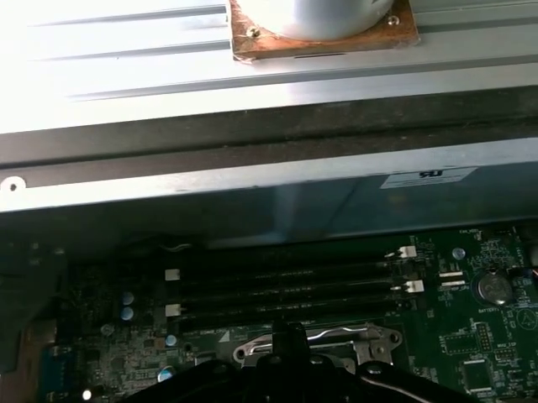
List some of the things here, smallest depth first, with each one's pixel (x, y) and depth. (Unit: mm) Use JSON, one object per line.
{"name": "black memory slot", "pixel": [361, 305], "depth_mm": 206}
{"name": "black memory slot", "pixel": [253, 309], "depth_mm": 207}
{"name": "green computer motherboard", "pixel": [462, 304], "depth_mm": 208}
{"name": "black memory slot", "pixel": [313, 290], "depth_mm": 209}
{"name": "white cylinder", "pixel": [317, 20], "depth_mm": 261}

